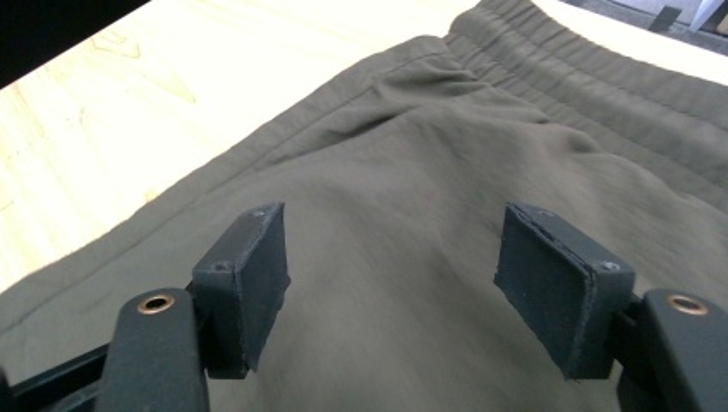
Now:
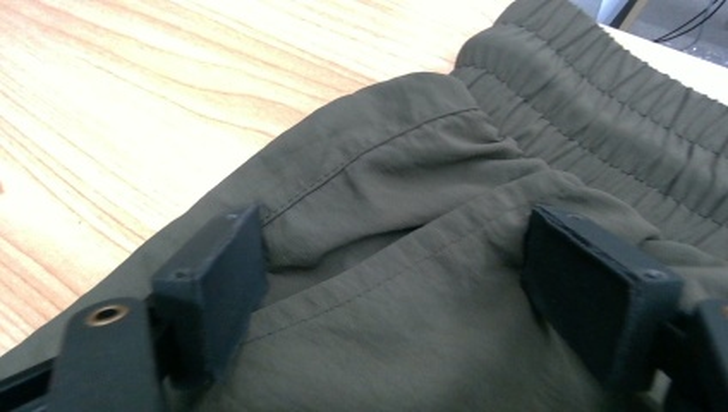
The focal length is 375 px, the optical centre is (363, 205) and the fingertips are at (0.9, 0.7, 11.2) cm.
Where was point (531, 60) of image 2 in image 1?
[486, 26]
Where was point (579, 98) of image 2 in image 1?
[516, 48]
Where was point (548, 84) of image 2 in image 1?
[497, 40]
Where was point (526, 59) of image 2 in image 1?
[483, 25]
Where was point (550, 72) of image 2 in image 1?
[498, 33]
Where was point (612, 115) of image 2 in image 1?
[537, 58]
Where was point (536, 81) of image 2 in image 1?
[489, 38]
